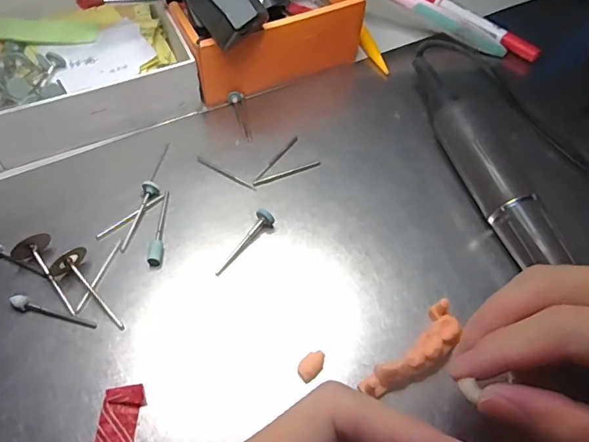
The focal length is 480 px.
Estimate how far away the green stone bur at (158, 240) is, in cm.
26.6
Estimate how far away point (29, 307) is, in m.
0.236
